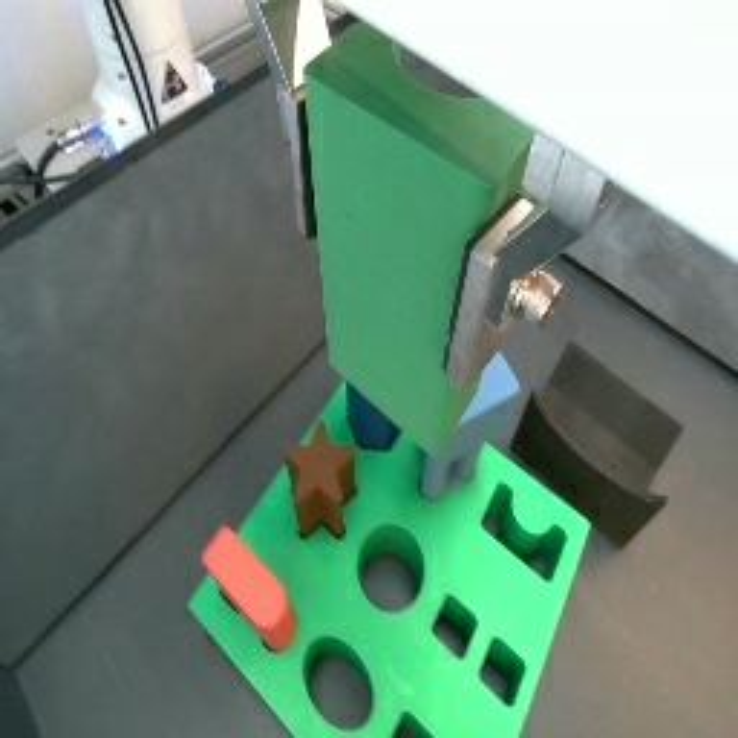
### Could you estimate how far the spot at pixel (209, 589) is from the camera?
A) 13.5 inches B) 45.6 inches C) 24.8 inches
A) 13.5 inches

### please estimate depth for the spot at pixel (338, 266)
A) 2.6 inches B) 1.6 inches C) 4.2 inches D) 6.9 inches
D) 6.9 inches

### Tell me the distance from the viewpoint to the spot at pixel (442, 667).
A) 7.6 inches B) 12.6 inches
B) 12.6 inches

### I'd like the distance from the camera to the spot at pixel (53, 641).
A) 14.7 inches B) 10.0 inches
A) 14.7 inches

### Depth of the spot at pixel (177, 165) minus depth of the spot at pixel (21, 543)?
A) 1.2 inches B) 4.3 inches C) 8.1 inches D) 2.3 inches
D) 2.3 inches

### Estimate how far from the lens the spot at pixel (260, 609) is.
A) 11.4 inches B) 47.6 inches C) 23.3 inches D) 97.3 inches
A) 11.4 inches

